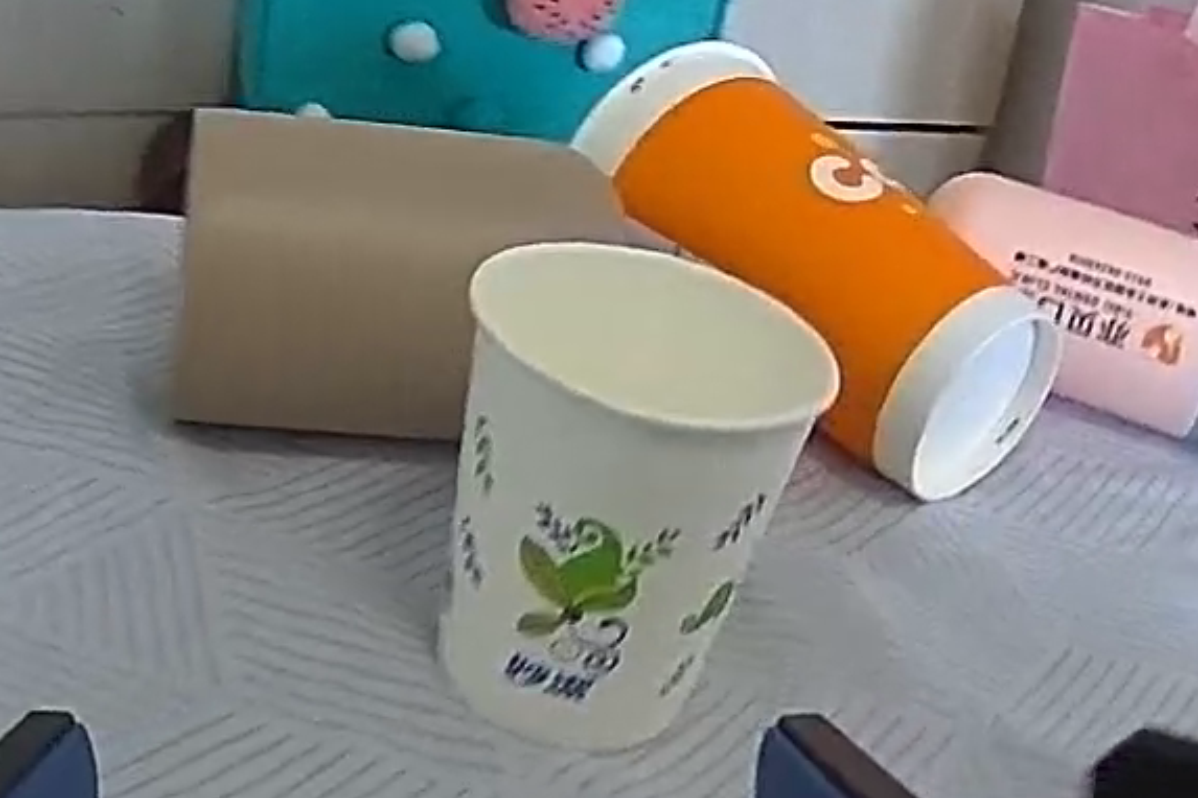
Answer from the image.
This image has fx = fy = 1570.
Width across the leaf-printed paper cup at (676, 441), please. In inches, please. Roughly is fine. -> 2 inches.
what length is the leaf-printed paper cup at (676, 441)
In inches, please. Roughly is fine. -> 4 inches.
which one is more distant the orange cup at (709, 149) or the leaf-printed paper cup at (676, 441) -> The orange cup.
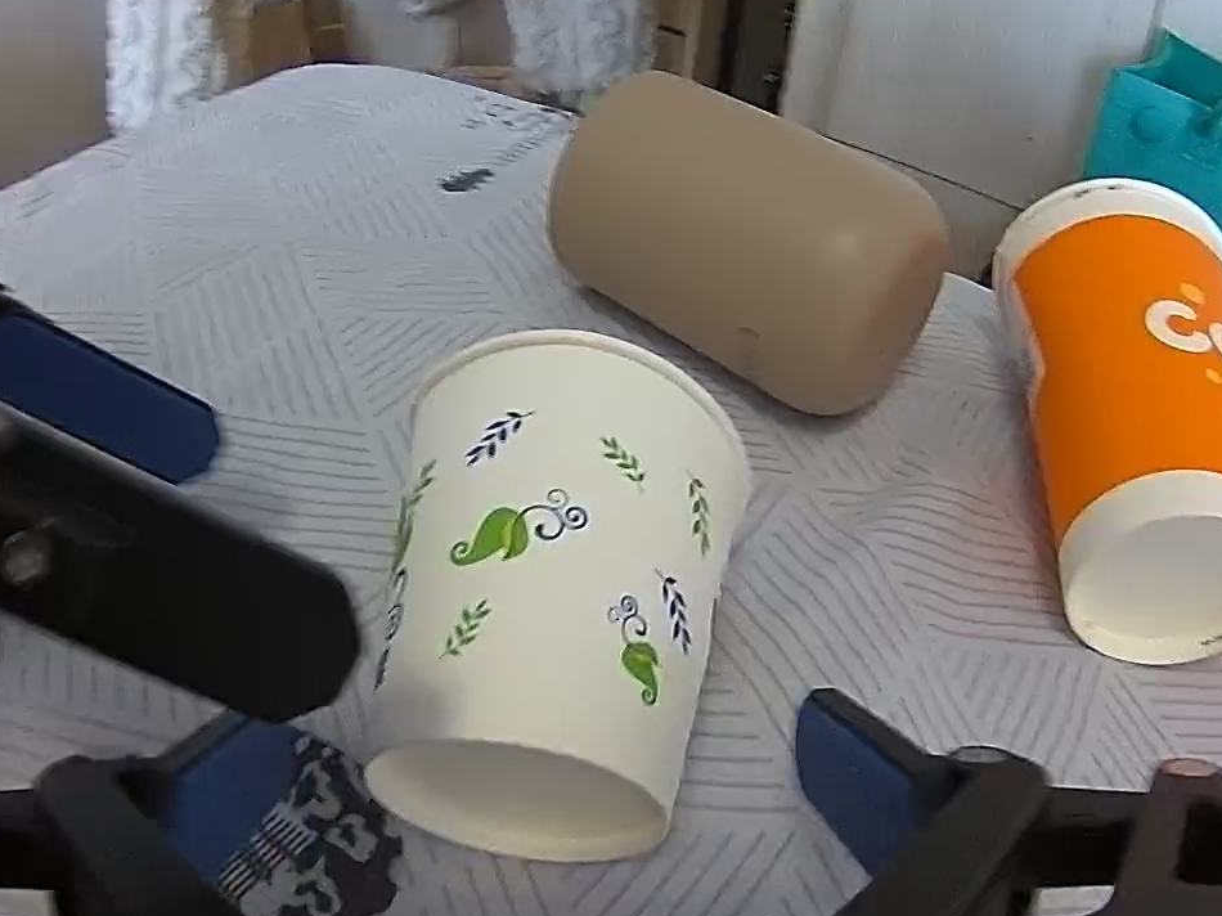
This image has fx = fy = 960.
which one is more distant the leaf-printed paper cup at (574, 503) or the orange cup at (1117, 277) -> The orange cup.
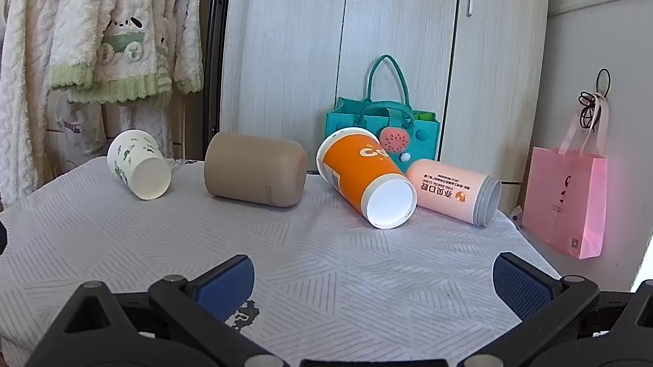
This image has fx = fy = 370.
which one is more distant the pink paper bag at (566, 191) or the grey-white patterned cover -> The pink paper bag.
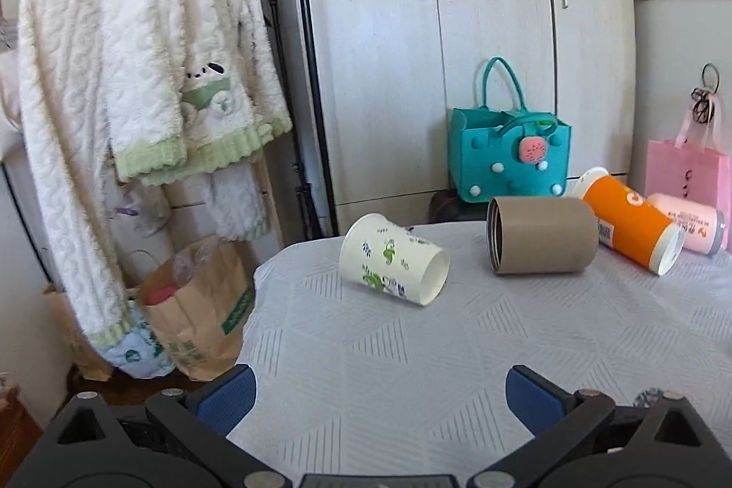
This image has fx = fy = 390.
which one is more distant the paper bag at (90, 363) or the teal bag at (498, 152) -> The paper bag.
